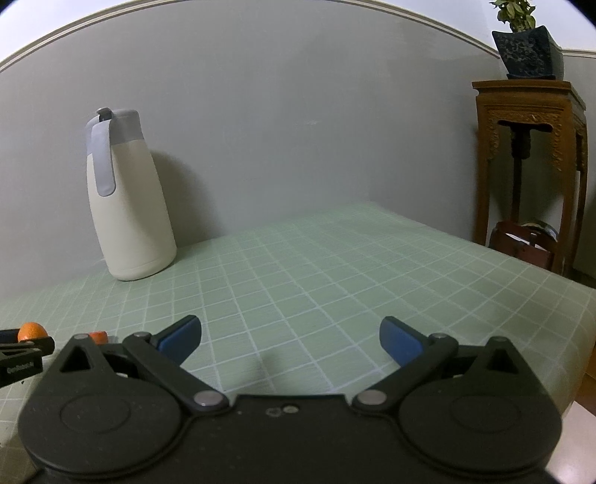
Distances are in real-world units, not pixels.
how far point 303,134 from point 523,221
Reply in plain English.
Roughly 906 mm.
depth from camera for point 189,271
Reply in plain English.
392 mm.
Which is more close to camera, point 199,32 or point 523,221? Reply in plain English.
Looks like point 199,32.
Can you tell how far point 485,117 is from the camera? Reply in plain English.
546 mm, roughly.
